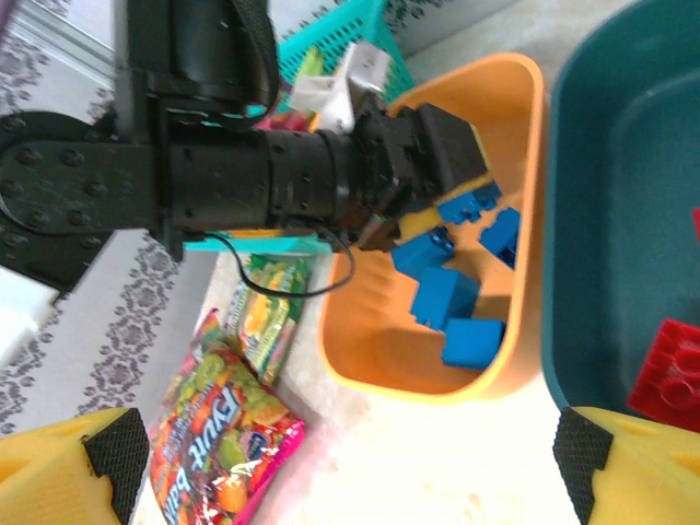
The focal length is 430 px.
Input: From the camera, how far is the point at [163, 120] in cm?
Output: 19.0 cm
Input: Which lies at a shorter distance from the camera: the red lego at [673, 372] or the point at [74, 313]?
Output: the red lego at [673, 372]
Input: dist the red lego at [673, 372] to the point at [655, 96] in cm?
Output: 17.7 cm
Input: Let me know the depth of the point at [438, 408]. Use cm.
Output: 31.3 cm
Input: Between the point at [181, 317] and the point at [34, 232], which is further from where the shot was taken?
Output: the point at [181, 317]
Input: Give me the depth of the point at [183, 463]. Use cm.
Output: 44.5 cm
